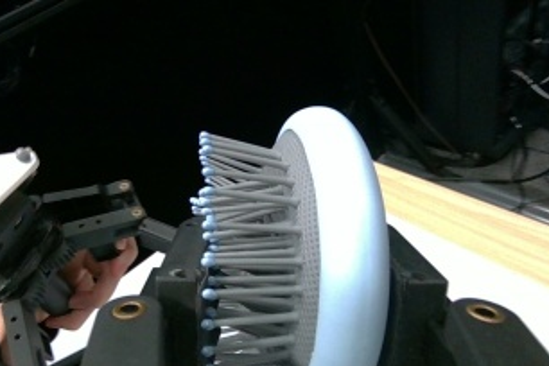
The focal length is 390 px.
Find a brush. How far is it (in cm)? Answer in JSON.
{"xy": [287, 201], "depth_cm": 8.6}
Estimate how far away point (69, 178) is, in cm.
108.4
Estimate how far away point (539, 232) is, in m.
0.446
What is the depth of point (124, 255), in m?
0.264
